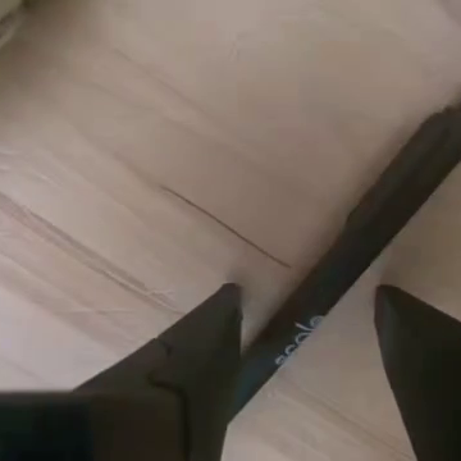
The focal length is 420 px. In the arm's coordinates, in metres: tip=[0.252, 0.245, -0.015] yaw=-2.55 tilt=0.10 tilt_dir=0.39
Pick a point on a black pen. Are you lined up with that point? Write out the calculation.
Black pen: pixel (361, 243)
Going straight down, the gripper lands at: (315, 299)
Error right in the picture ≈ 0.010 m
Error up in the picture ≈ 0.020 m
Picture right, in the arm's axes = (cos(yaw), sin(yaw)) = (cos(-2.55), sin(-2.55)) = (-0.830, -0.558)
Picture up, in the arm's axes = (-sin(yaw), cos(yaw)) = (0.558, -0.830)
Move = error right * picture right + error up * picture up = 0.010 * (-0.830, -0.558) + 0.020 * (0.558, -0.830) = (0.003, -0.022) m
Goal = tip + move = (0.252, 0.245) + (0.003, -0.022) = (0.255, 0.223) m
Length of the move = sqrt(0.003^2 + (-0.022)^2) = 0.022 m
Lined up (within 0.02 m)? 0.022 >= 0.02, so no
